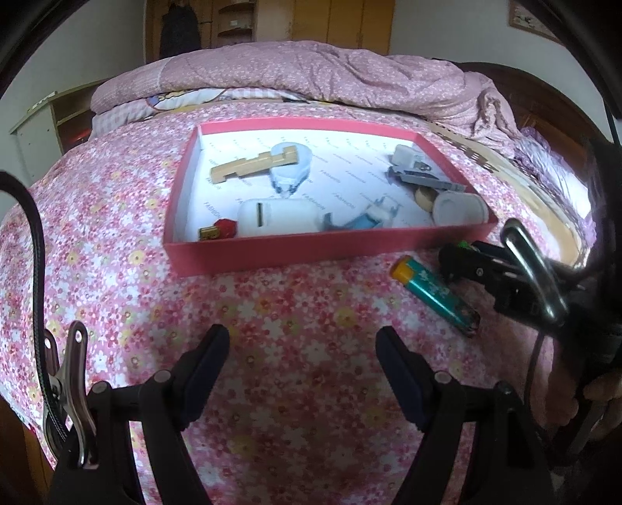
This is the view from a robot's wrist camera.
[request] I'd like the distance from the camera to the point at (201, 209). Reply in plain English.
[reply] It's roughly 17.1 centimetres from the lens.
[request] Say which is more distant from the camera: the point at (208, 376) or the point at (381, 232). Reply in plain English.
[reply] the point at (381, 232)
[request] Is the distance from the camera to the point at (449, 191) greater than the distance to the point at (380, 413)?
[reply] yes
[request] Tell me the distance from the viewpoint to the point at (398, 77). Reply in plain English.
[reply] It's about 52.8 centimetres away.
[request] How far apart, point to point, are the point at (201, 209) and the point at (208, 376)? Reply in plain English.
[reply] 13.2 centimetres
